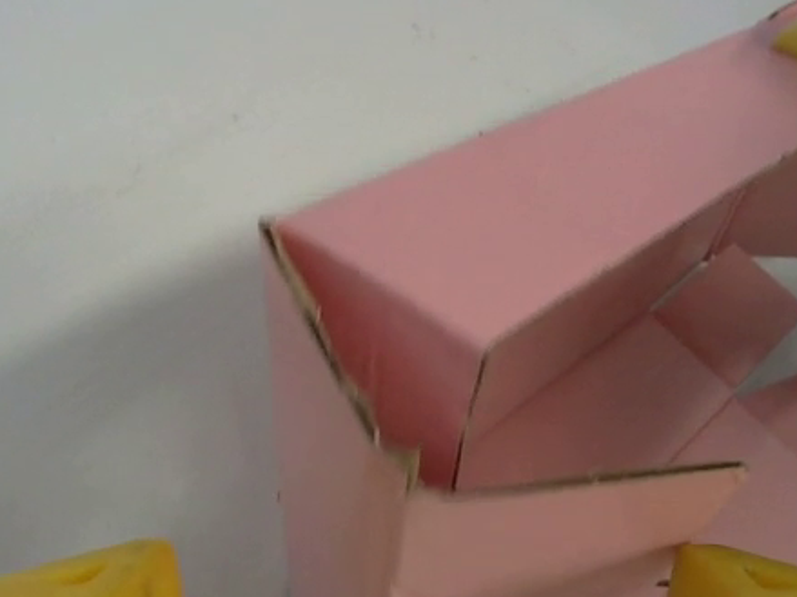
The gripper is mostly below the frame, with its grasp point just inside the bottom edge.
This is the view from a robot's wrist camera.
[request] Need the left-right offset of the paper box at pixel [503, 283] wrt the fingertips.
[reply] 0.009 meters to the right.
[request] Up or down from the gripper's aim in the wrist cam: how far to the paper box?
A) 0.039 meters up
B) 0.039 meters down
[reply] A)
